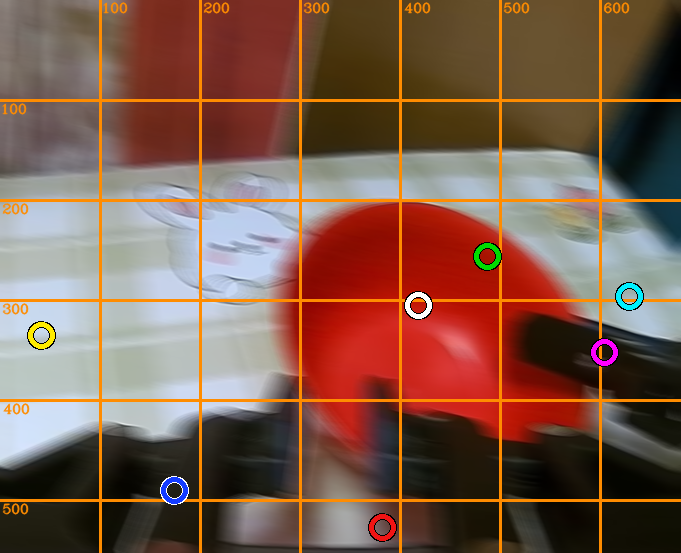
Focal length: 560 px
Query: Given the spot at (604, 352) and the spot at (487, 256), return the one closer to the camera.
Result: spot at (604, 352)
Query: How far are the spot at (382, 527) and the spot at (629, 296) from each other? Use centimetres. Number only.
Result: 22.9
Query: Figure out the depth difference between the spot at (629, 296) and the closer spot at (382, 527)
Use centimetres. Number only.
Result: 13.3
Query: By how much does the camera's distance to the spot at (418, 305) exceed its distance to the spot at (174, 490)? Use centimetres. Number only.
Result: 14.9
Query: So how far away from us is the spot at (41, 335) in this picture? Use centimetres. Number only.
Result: 21.0
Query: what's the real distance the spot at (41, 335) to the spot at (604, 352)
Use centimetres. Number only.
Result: 21.0
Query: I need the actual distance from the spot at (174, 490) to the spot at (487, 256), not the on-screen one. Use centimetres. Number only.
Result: 16.6
